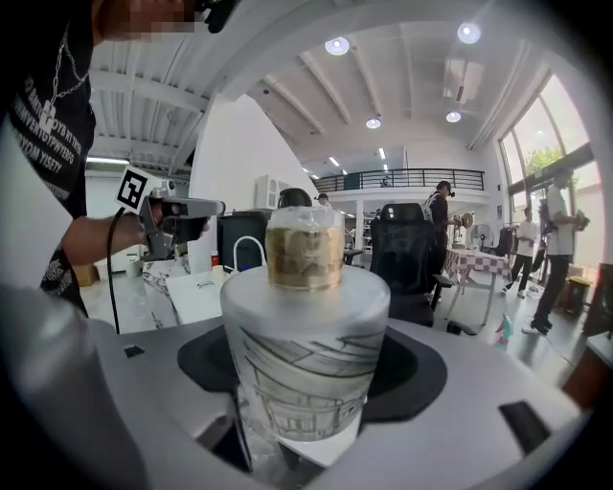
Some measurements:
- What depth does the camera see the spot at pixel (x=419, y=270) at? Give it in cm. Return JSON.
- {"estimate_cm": 94.6}
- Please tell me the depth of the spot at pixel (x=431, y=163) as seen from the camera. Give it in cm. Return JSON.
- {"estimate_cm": 431.5}
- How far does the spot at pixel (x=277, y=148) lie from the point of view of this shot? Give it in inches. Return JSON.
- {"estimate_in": 113.6}
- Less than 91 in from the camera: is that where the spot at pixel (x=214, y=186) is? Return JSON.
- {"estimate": true}
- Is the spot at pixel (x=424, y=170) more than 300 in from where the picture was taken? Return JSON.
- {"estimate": false}
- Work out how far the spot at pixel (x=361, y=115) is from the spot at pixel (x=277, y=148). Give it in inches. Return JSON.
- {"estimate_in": 202.1}
